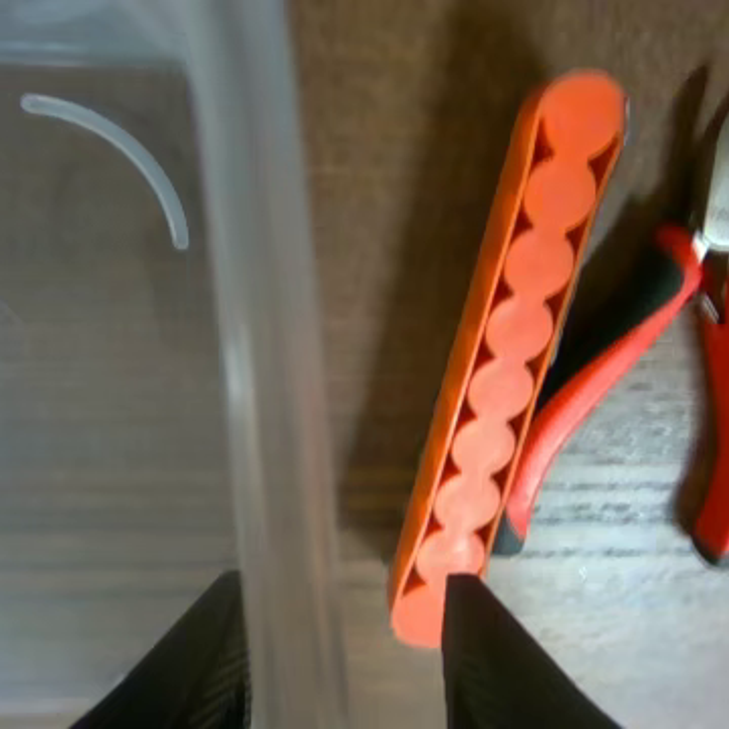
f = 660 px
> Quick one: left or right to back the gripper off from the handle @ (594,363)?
Left
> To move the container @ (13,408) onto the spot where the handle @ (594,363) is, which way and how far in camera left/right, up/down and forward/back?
Right: 13 centimetres, then up: 1 centimetre, then back: 1 centimetre
